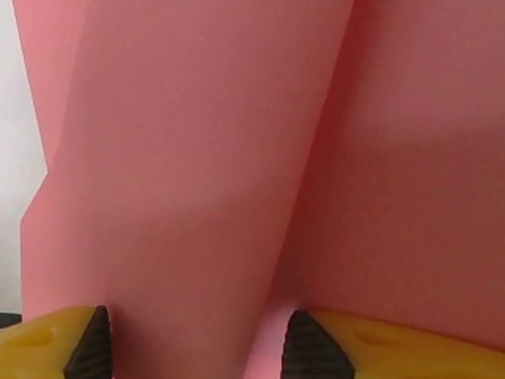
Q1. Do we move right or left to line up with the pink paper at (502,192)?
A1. The answer is right.

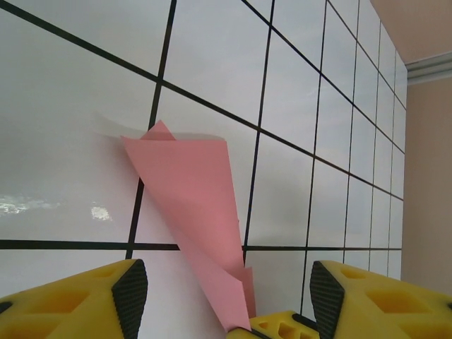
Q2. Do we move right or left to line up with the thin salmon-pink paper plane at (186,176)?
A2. The answer is left.

